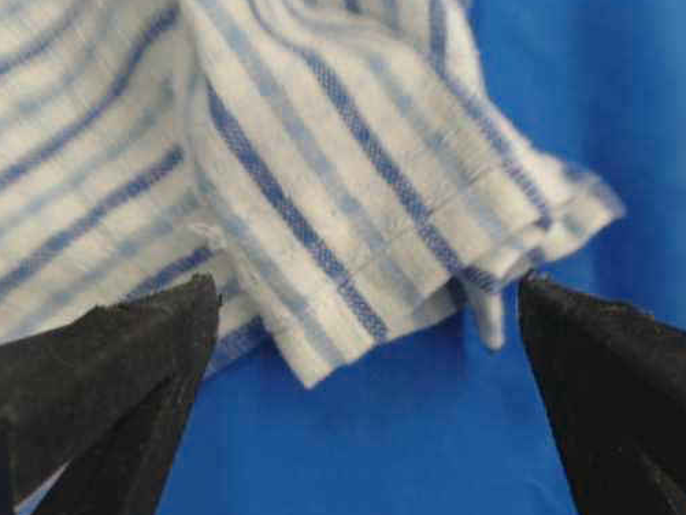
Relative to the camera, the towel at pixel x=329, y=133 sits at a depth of 23.3 cm.
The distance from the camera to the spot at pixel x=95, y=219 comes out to 25.9 cm.
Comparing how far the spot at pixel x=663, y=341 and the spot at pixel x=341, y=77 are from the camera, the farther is the spot at pixel x=341, y=77.
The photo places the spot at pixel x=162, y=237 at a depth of 25.8 cm.
